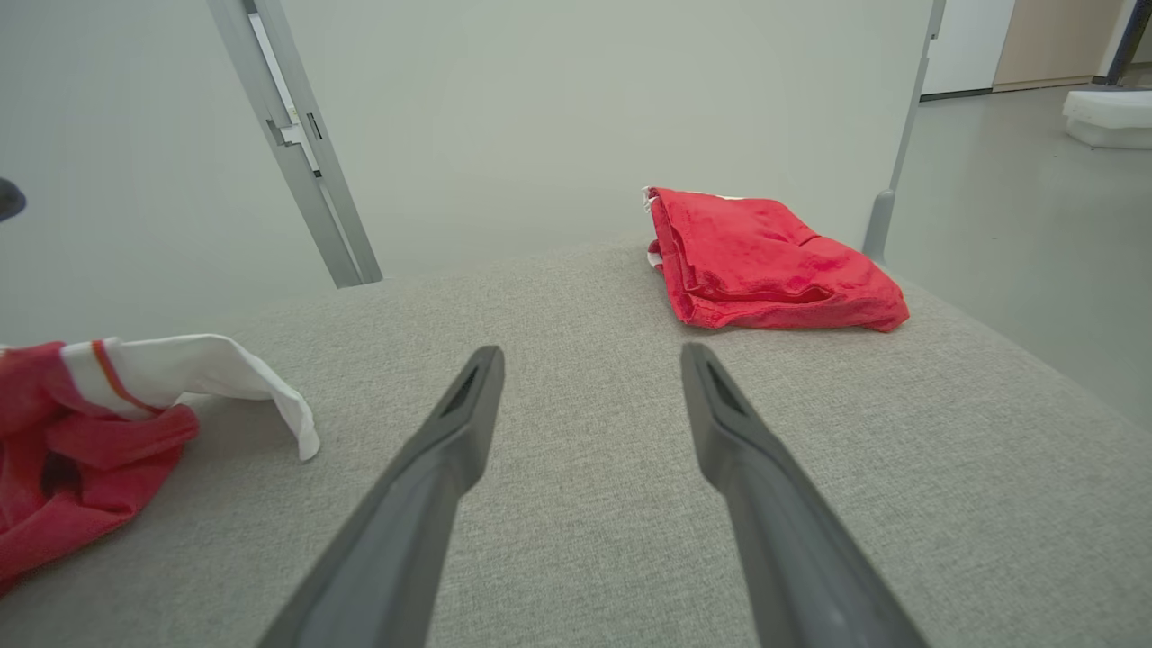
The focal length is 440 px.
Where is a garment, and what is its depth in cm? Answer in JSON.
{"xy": [97, 430], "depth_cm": 19.5}
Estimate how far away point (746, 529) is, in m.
0.070
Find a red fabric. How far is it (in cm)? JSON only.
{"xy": [758, 275], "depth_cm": 30.2}
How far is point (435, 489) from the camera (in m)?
0.071
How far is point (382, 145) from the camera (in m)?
0.638
